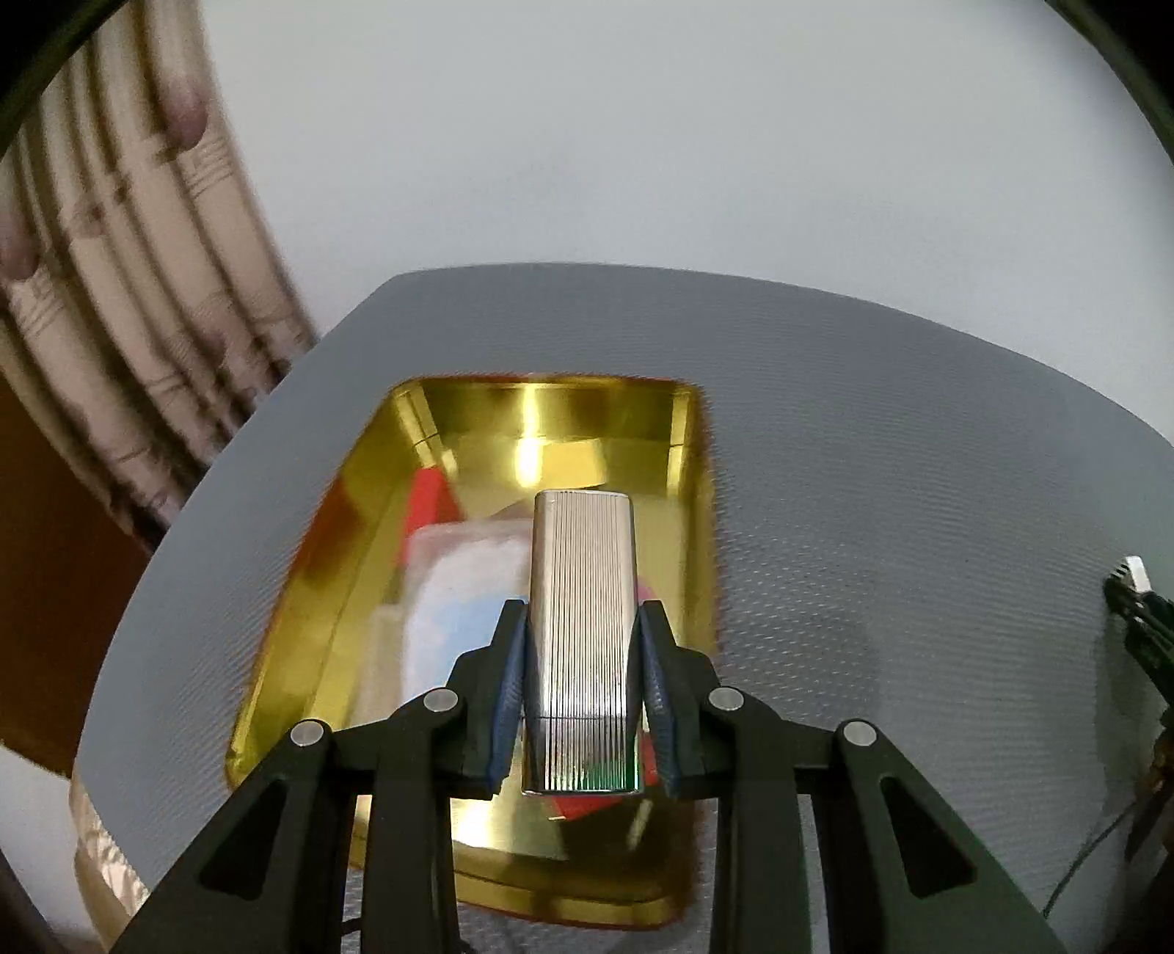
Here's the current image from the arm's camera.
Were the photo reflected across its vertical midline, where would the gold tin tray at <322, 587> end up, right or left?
right
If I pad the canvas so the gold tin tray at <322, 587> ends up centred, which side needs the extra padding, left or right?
left
